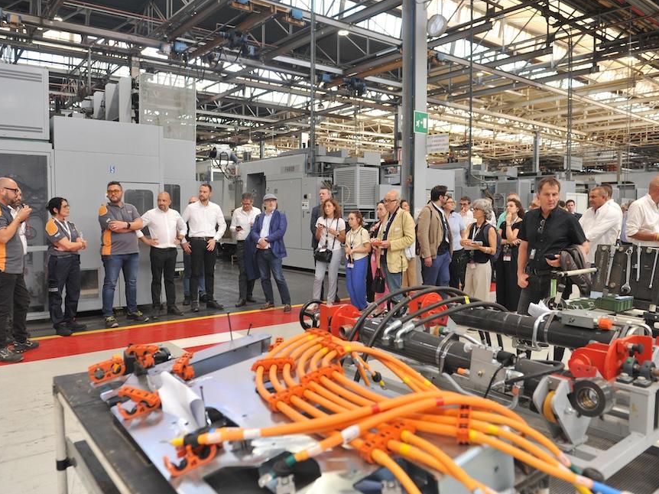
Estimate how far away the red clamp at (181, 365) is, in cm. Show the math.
Edges: (185, 352), (185, 381)
Physical size ≈ 8.3 cm
Size in pixels = 381 - 352 = 29 px
Focal length ≈ 480 px
Distance from the camera = focal length * physical size / size in pixels = 480 * 8.3 / 29 = 137.4 cm
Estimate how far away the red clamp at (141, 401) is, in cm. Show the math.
Edges: (116, 405), (161, 405)
Physical size ≈ 11.4 cm
Size in pixels = 161 - 116 = 45 px
Distance from the camera = focal length * physical size / size in pixels = 480 * 11.4 / 45 = 121.6 cm
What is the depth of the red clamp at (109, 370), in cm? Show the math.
Edges: (89, 378), (124, 363)
Physical size ≈ 12.3 cm
Size in pixels = sqrt((124 - 89)^2 + (378 - 363)^2) = 38 px
Distance from the camera = focal length * physical size / size in pixels = 480 * 12.3 / 38 = 155.4 cm
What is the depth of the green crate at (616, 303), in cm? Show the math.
Edges: (594, 302), (633, 305)
Physical size ≈ 20.0 cm
Size in pixels = sqrt((633 - 594)^2 + (305 - 302)^2) = 39 px
Distance from the camera = focal length * physical size / size in pixels = 480 * 20.0 / 39 = 246.2 cm
